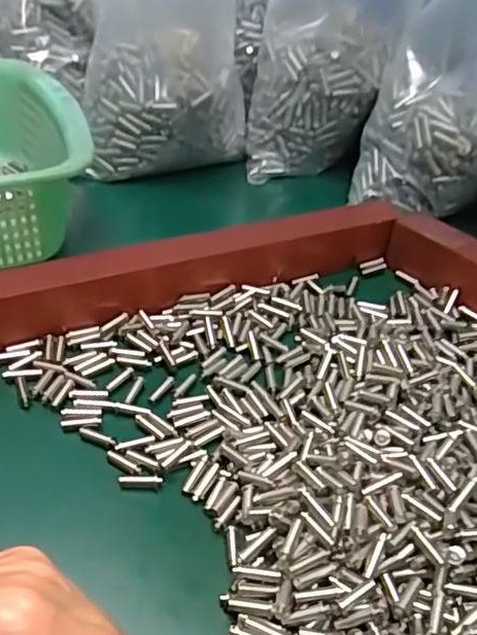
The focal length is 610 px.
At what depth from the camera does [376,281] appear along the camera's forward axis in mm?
452

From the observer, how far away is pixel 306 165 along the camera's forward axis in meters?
0.56

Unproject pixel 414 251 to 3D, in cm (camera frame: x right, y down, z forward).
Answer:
(12.4, -4.4, 44.2)

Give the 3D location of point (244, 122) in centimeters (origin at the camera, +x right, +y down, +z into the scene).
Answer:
(0.6, -16.5, 56.4)

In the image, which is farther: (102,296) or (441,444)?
(102,296)

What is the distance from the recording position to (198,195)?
0.56 meters

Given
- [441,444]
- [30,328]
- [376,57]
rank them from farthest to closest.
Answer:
1. [376,57]
2. [30,328]
3. [441,444]

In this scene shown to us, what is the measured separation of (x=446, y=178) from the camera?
47.2cm

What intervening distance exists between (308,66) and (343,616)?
0.42 m

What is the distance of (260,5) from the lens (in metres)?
0.59

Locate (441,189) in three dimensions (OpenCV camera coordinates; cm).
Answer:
(15.3, -9.3, 48.0)

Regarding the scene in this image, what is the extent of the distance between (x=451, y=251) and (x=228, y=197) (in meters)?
0.22

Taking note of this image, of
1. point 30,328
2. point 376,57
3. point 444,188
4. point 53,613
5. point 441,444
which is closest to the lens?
point 53,613

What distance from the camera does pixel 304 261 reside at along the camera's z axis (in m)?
0.43

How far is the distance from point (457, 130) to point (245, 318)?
0.21 m

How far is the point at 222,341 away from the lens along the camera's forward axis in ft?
1.25

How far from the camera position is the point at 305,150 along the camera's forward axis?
0.55m

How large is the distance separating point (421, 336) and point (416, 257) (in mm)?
72

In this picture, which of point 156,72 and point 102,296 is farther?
point 156,72

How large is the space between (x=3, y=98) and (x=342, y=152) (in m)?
0.28

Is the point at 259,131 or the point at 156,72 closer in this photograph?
the point at 156,72

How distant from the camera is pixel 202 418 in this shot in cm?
32.9

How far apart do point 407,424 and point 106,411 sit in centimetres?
16.3
